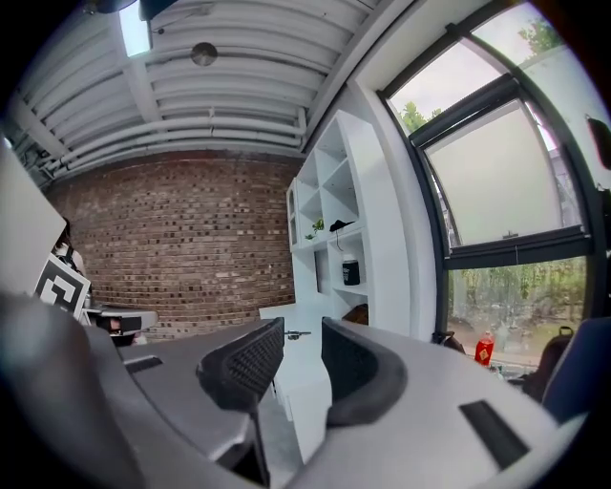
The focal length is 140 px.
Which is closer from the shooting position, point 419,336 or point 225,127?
point 419,336

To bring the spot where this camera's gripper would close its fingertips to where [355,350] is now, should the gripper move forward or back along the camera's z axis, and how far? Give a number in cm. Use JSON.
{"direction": "back", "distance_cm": 3.8}

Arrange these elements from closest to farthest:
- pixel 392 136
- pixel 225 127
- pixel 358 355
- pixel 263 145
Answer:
pixel 358 355 < pixel 392 136 < pixel 225 127 < pixel 263 145

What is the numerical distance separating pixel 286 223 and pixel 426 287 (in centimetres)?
132.9

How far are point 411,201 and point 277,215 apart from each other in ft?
4.02

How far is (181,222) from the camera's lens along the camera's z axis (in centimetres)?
113.4

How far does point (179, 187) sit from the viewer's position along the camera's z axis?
3.748 ft

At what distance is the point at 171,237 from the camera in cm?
108.1

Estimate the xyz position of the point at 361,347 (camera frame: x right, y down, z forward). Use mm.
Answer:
(30, 53, 64)

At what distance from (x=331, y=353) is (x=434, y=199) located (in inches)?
40.27

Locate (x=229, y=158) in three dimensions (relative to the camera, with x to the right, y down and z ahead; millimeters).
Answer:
(-851, -1011, 1371)

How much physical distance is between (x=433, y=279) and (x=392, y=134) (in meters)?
0.94

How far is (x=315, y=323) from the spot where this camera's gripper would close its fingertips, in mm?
855

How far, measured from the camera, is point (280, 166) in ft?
5.22

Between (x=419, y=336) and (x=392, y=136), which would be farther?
(x=392, y=136)

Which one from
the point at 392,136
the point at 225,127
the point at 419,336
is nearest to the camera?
the point at 419,336

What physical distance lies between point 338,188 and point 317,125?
4.058ft

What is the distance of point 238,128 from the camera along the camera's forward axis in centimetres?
116.2

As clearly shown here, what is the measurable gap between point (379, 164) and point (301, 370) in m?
0.93

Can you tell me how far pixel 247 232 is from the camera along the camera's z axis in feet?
4.50

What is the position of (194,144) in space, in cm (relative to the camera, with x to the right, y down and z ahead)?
(-117.3, -109.0, 111.1)

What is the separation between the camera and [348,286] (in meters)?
0.67

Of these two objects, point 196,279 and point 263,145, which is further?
point 263,145

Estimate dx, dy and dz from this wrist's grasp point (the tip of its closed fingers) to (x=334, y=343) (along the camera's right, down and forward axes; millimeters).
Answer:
(28, 15, -16)

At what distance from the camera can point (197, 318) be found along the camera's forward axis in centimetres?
108.4

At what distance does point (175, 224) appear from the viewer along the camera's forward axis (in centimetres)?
110.5

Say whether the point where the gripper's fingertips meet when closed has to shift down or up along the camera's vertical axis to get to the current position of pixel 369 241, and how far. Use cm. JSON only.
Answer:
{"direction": "up", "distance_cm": 7.5}
